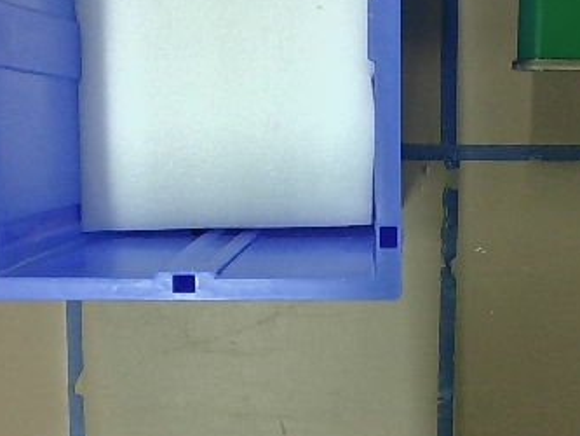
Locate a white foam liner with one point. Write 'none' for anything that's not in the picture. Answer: (223,0)
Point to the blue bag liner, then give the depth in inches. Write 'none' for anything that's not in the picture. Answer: none
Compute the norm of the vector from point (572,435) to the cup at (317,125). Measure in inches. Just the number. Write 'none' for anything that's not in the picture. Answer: none
